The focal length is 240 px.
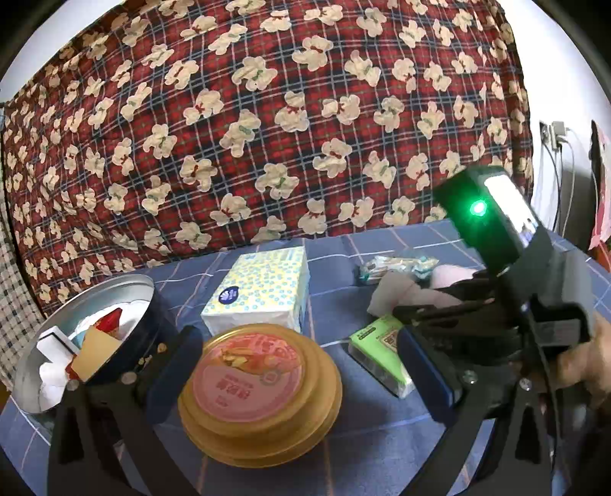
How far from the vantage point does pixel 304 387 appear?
0.400 feet

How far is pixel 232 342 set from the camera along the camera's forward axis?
16.4 cm

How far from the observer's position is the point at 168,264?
46.4 cm

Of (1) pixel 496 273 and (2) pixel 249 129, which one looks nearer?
(1) pixel 496 273

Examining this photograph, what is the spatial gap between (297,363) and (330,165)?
1.177 feet

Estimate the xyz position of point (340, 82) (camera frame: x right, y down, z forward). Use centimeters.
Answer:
(7.3, -31.9, 32.3)

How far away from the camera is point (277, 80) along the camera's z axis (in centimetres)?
30.9

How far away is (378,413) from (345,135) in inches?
16.30

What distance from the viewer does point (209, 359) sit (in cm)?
15.0

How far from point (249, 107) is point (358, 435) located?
0.453 metres

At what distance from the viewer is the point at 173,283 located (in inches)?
15.16

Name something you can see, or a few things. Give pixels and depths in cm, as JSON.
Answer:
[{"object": "gold round tin lid", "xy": [259, 389], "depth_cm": 12.4}, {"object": "open round metal tin", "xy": [126, 290], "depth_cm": 29.6}, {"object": "red plaid bear quilt", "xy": [267, 115], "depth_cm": 34.1}, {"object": "yellow dotted tissue box", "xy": [259, 290], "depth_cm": 22.3}]

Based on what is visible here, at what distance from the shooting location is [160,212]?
1.320 feet

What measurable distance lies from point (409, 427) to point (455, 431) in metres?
0.114

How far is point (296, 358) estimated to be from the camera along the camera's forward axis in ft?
0.472

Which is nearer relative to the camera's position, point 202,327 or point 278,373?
point 278,373

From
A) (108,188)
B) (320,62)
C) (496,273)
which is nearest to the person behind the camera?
(496,273)

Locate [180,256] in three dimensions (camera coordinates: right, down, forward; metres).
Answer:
(-0.262, -0.010, 0.468)
